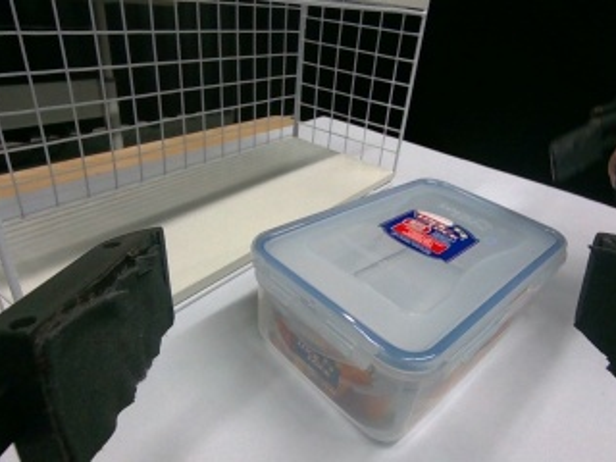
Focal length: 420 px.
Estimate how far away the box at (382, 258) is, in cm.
25.0
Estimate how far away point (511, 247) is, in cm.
26.9
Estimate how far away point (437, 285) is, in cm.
22.5
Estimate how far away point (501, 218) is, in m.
0.301
